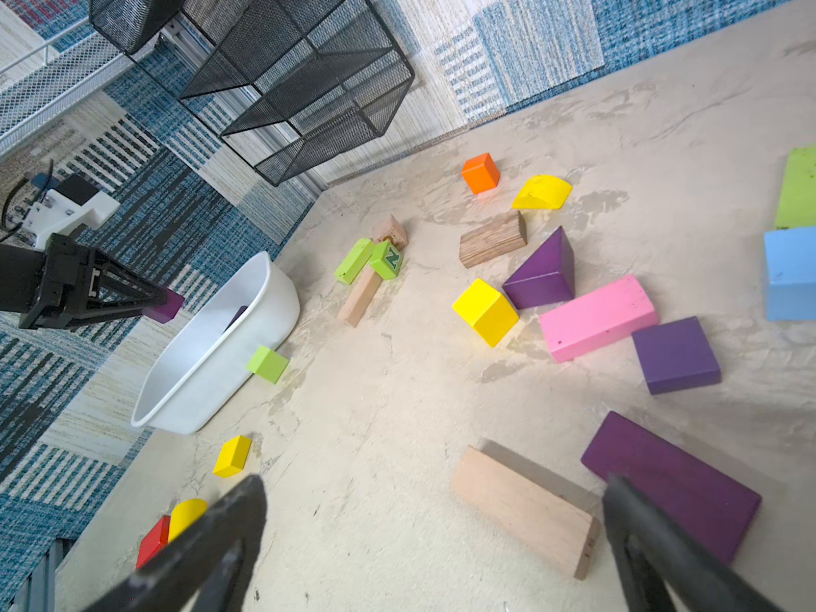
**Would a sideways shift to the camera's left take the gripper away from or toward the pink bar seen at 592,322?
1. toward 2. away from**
2. away from

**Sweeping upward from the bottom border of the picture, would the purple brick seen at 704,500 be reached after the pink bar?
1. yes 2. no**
2. no

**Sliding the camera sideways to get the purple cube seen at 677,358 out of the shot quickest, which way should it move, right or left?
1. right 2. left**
2. left

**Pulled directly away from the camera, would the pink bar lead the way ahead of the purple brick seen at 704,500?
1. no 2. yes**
2. yes

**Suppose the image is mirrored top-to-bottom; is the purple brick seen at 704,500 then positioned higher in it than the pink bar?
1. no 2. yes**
2. yes

